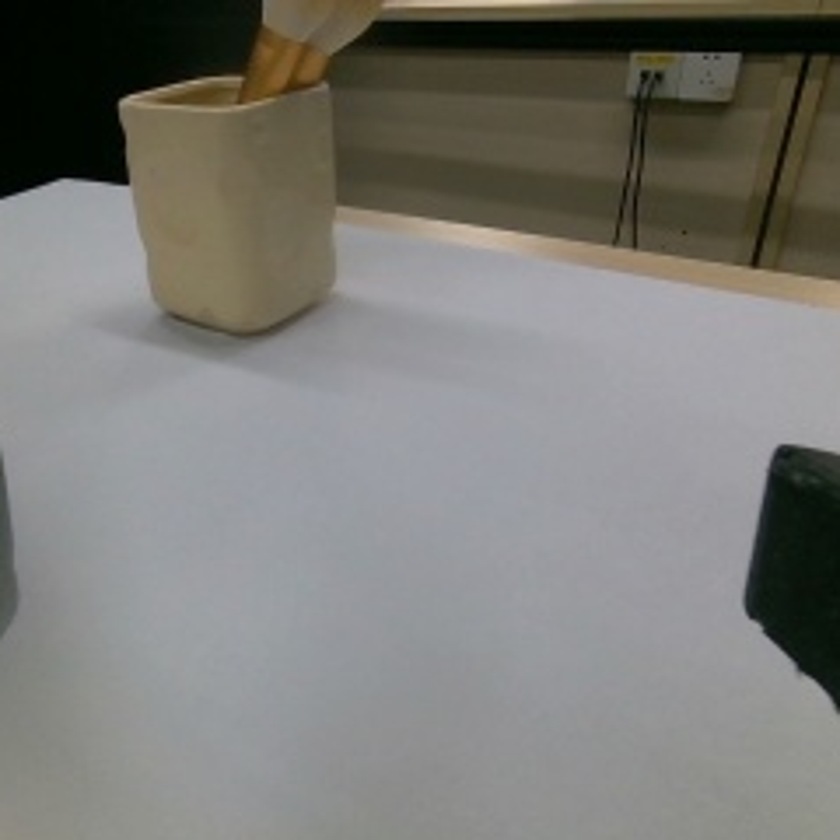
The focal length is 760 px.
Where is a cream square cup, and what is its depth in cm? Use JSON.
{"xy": [232, 169], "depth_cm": 33.0}
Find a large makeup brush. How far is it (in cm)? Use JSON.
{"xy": [281, 54], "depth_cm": 34.3}
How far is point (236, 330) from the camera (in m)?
0.38
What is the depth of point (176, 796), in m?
0.17
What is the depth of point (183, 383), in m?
0.34
